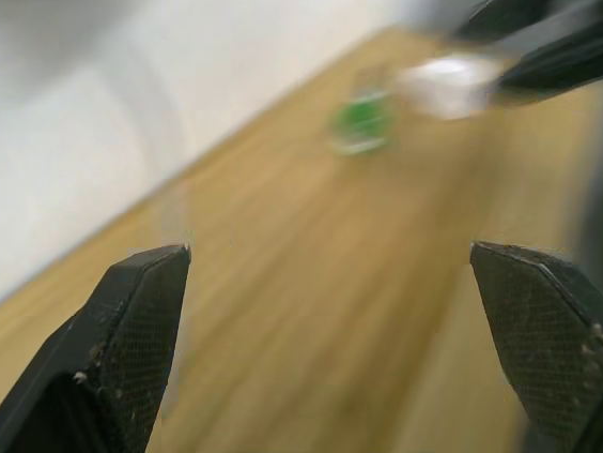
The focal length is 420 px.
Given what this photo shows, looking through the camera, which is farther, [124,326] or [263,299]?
[263,299]

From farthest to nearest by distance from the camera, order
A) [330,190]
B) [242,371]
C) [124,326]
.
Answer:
[330,190] → [242,371] → [124,326]

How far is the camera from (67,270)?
0.306 meters

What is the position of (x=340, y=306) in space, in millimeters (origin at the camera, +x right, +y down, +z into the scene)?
(26, 55, 292)

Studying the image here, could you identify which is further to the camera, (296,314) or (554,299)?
(296,314)

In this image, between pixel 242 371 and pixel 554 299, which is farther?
pixel 242 371

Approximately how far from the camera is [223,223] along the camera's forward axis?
1.107ft

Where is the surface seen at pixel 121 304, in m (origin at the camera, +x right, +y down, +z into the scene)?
(-0.030, 0.013, 0.069)

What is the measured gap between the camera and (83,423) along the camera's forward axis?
6.1 centimetres

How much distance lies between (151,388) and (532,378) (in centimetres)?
7.1

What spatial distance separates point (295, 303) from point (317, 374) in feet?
0.170

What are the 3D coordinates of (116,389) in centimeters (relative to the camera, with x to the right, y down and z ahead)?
(-2.8, 2.5, 6.4)

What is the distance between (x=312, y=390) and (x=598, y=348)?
207mm

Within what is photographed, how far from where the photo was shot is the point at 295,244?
1.070 feet

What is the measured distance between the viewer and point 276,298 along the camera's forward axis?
11.58 inches

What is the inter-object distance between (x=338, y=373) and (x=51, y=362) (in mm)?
219

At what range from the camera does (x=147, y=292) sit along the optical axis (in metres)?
0.075

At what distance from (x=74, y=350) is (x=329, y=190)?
0.316 m

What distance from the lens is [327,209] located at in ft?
1.159

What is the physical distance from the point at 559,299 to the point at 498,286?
0.071 ft

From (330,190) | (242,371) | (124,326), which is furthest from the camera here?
(330,190)

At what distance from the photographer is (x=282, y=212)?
0.349 metres

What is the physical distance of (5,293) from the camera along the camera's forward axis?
0.946 feet
